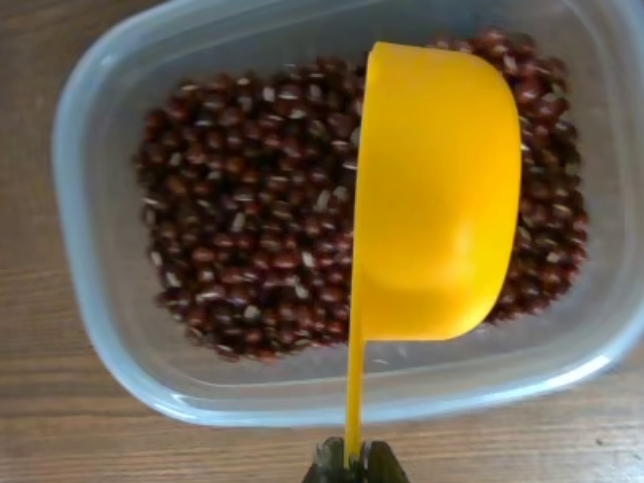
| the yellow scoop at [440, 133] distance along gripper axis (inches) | 1.1 |
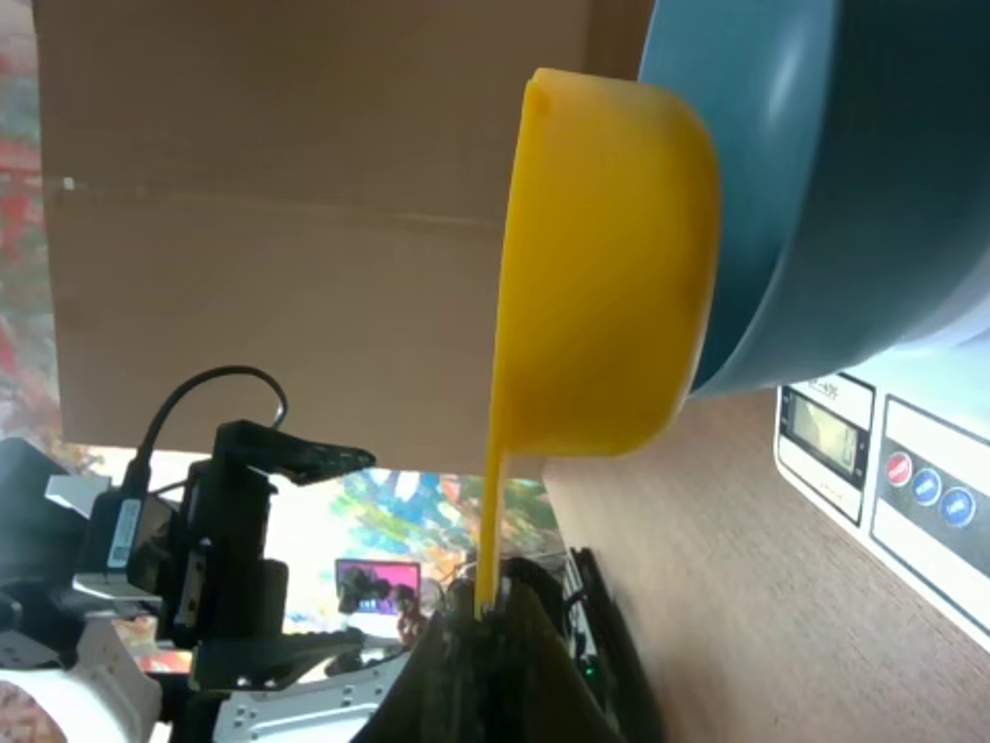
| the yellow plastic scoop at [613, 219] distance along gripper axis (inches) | 1.1 |
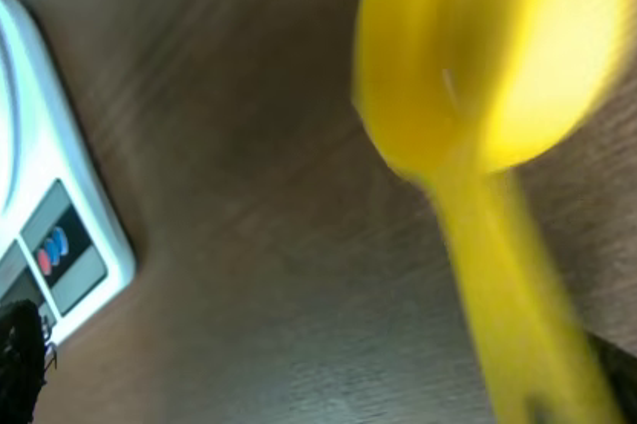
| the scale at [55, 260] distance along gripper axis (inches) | 5.7 |
